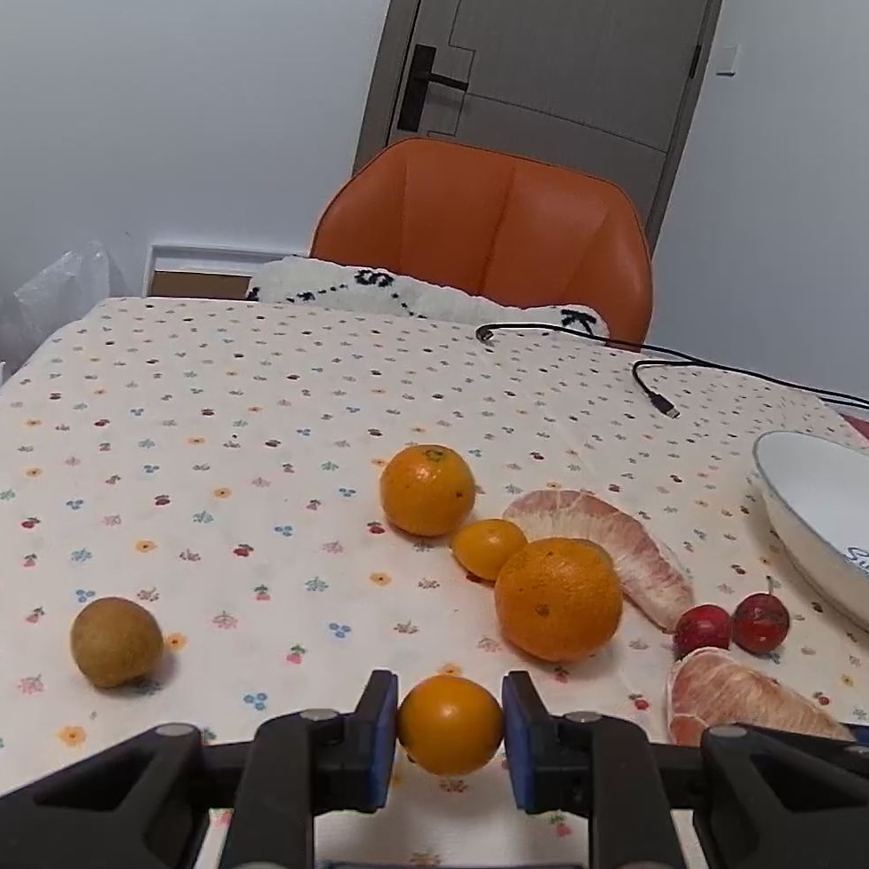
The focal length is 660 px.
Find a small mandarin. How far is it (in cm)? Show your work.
Position in the image: (448, 722)
Edge pixels: (427, 771), (472, 682)
Span in the image = √((472 − 427)² + (771 − 682)²) = 100 px
Real span ≈ 2.2 cm
Distance = focal length × real span ÷ span in the image = 660 × 2.2 ÷ 100 = 14.5 cm
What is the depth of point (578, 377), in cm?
50.1
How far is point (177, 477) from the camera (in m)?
0.270
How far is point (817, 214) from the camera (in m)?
1.160
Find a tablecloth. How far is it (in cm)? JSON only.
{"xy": [176, 469], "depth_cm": 27.5}
